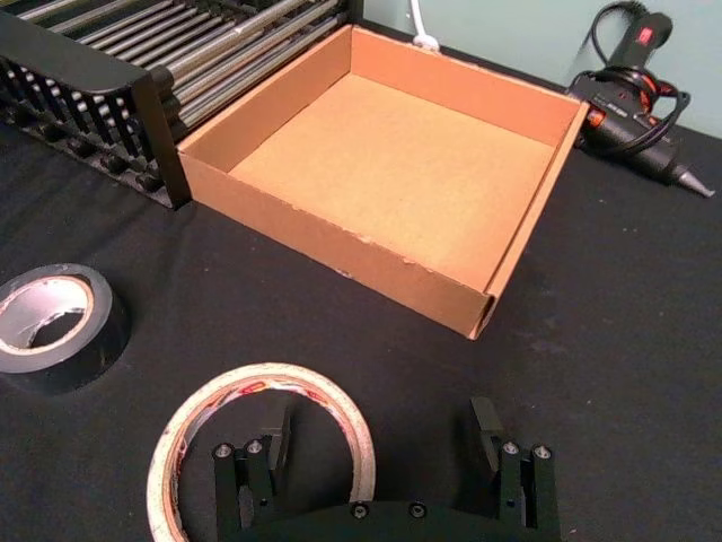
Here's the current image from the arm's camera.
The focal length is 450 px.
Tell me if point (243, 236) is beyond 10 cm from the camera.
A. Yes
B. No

A

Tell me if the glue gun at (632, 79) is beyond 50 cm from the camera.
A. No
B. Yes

A

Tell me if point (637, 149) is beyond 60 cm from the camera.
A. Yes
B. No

B

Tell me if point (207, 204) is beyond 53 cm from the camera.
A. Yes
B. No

B

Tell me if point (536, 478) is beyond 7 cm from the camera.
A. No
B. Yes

B

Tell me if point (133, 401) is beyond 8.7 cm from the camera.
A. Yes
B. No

A

